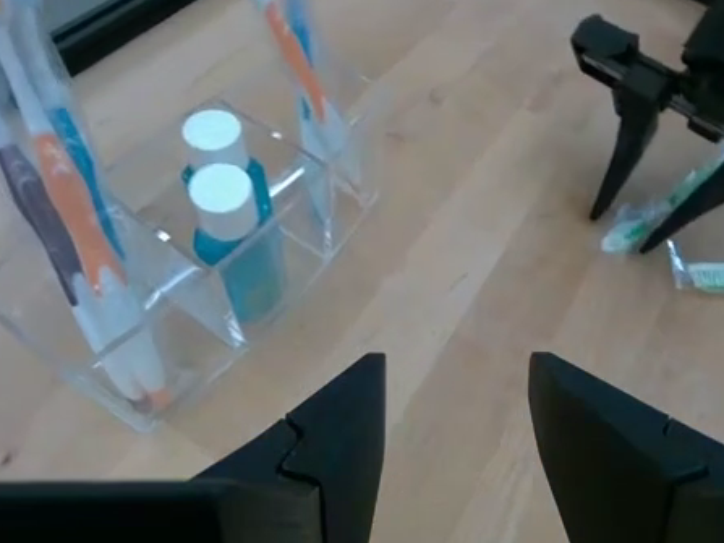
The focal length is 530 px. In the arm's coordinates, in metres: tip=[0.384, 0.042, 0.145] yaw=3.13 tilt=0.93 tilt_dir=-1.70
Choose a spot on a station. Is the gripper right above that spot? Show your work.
Station: at (177, 260)
Where the gripper would land: (382, 502)
Gap right in the image ≈ -0.094 m
Gap up in the image ≈ 0.081 m
Image right, in the arm's axes = (cos(yaw), sin(yaw)) = (cos(3.13), sin(3.13)) = (-1.000, 0.012)
Image up, in the arm's axes = (-sin(yaw), cos(yaw)) = (-0.012, -1.000)
Move = gap right × image right + gap up × image up = -0.094 × (-1.000, 0.012) + 0.081 × (-0.012, -1.000) = (0.093, -0.082) m
New position = tip + move = (0.384, 0.042) + (0.093, -0.082) = (0.477, -0.040) m
Distance to move = √(0.093² + (-0.082)²) = 0.124 m
Lined up (within 0.02 m)? 0.124 ≥ 0.02, so no
